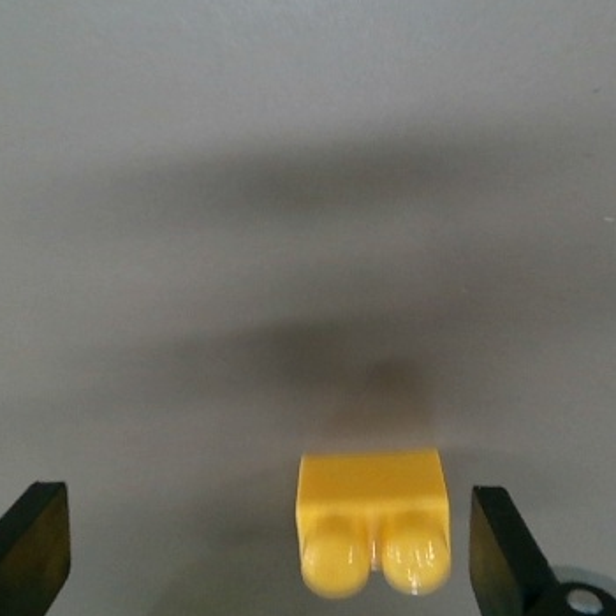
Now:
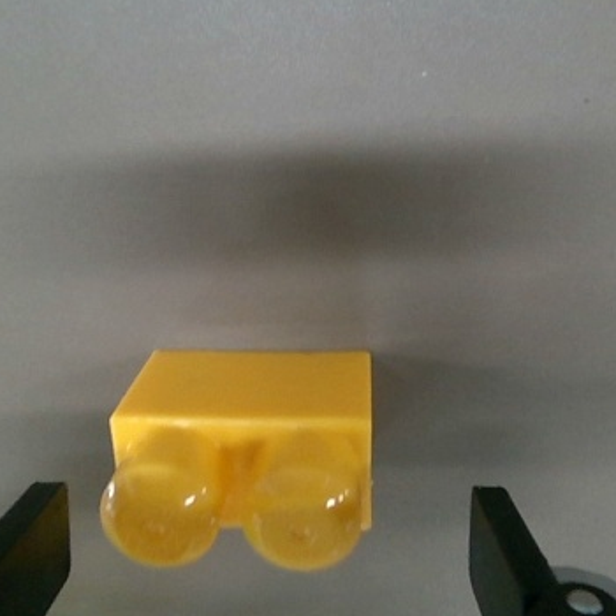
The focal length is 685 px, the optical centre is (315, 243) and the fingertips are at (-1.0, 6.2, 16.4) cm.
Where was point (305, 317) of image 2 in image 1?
[396, 429]
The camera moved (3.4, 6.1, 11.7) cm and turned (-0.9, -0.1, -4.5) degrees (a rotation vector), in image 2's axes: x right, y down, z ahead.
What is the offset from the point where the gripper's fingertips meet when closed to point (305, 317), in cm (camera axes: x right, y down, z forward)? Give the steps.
Same point in image 1: (396, 429)
Lens distortion: small
Without the rotation = (396, 429) rotated by (0.9, 0.1, 4.5) degrees = (383, 423)
Disparity in y = 423 - 317 = 106 px
Pixels from centre = 423 - 243 = 180 px
Depth = (focal length * move down - pixels from centre * move ahead) / disparity = (685 * 6.1 - 180 * 11.7) / 106 = (4178.5 - 2106) / 106 = 2072.5 / 106 = 19.6 cm
Right of the camera = (x - centre x) * depth / focal length = (305 - 315) * 19.6 / 685 = -0.3 cm
Down from the camera = (y - centre y) * depth / focal length = (317 - 243) * 19.6 / 685 = 2.1 cm
Offset = (right, down, depth) - fingertips = (-0.3, 2.1, 19.6) - (-1.0, 6.2, 16.4) = (0.7, -4.1, 3.2) cm
Between the fingers? no
